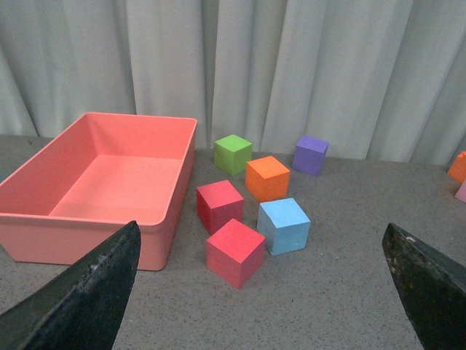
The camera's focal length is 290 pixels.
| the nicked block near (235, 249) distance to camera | 38.0 cm. |
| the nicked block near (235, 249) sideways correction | Left 0.6 cm. |
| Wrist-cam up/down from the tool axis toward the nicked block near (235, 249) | Down. |
